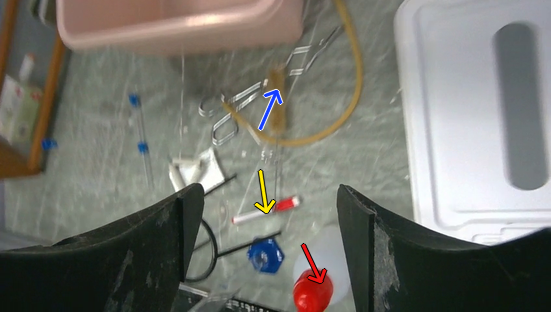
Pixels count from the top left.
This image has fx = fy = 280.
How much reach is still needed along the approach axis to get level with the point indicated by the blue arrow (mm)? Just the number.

236

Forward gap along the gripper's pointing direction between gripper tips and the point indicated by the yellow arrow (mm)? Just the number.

116

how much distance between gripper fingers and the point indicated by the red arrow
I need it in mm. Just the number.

142

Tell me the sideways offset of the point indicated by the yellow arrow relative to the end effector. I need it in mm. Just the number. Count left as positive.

+15

